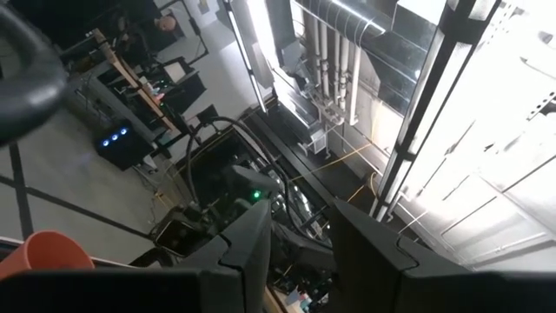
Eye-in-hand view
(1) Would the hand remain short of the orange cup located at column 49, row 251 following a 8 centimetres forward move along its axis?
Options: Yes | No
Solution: Yes
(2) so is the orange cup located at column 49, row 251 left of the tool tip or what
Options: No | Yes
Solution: Yes
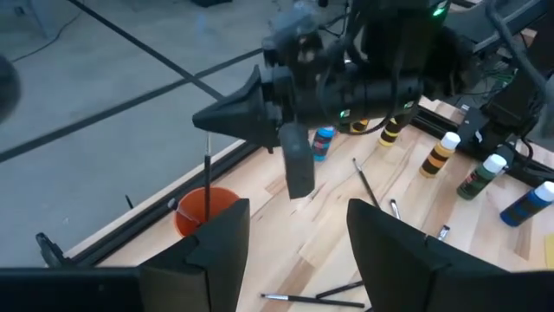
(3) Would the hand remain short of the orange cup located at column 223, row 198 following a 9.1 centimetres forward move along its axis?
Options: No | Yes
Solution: Yes
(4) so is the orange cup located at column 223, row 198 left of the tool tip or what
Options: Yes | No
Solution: Yes
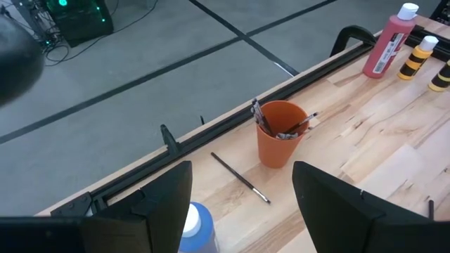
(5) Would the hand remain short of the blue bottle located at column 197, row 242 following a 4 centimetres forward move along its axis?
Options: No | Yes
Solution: Yes
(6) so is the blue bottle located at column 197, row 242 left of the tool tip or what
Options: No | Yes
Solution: Yes
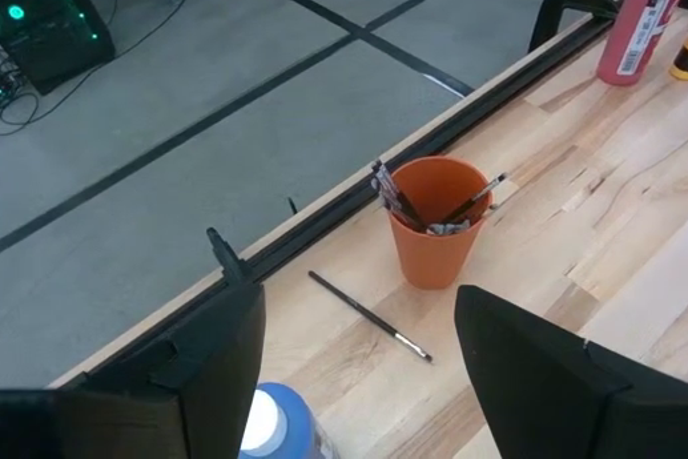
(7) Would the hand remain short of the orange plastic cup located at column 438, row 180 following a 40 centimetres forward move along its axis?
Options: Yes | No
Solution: No
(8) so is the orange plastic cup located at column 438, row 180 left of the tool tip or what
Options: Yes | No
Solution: No
